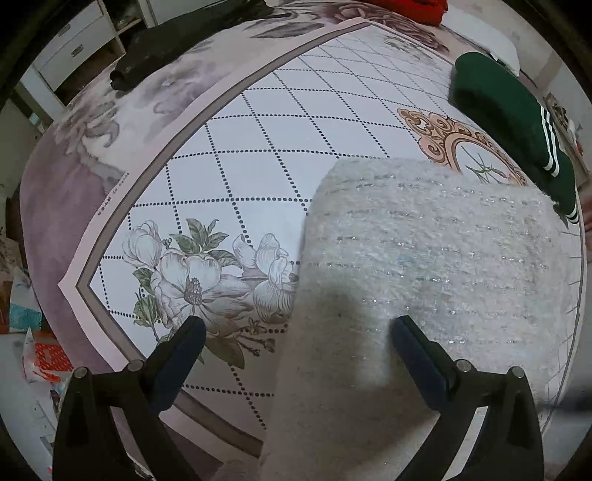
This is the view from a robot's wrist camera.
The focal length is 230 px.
1. what's the real distance the spot at pixel x=408, y=127 to the spot at pixel x=317, y=183
roughly 157 millimetres
2. distance from camera to the spot at pixel x=317, y=183?
roughly 208 millimetres
3. Taking 300 millimetres as the threshold, is the spot at pixel x=298, y=197 beyond it from the camera? Return a boolean.
false
4. Please compare the spot at pixel x=408, y=127 and the spot at pixel x=278, y=219 and say which is nearer to the camera.
the spot at pixel x=278, y=219
5. how far is the spot at pixel x=278, y=219 from the spot at pixel x=134, y=126 in real life
roughly 266 millimetres
6. how far between the spot at pixel x=298, y=197 and the spot at pixel x=328, y=159
roughly 53 millimetres
7. How far does the camera sit from the spot at pixel x=155, y=157?
roughly 212 millimetres
